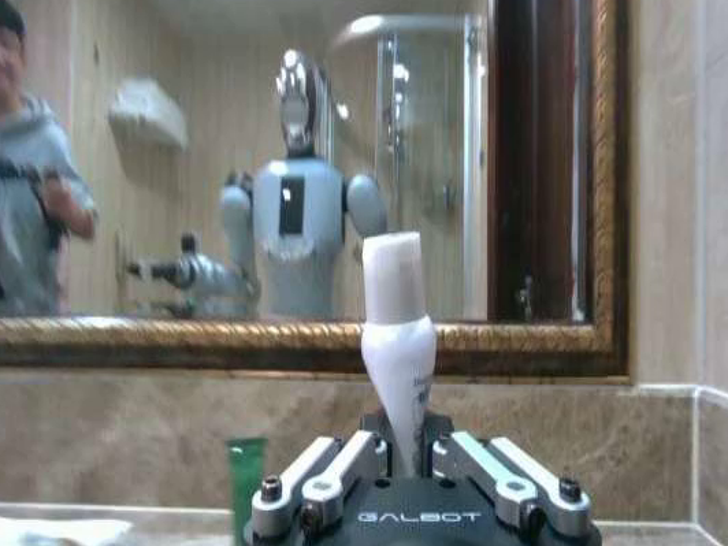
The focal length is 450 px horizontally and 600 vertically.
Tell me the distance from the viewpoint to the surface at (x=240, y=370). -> The estimated depth of the surface at (x=240, y=370) from the camera is 22 inches.
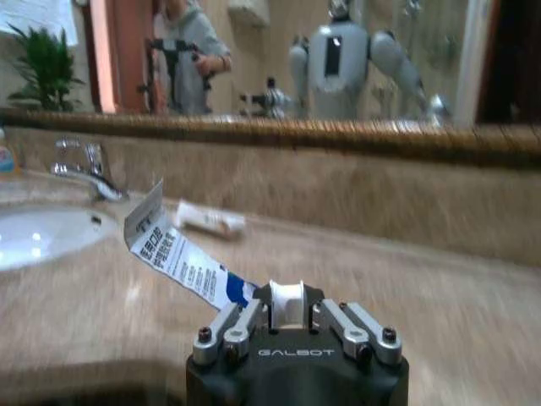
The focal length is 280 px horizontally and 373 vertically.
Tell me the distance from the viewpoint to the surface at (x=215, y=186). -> The estimated depth of the surface at (x=215, y=186) from the camera is 27 inches.
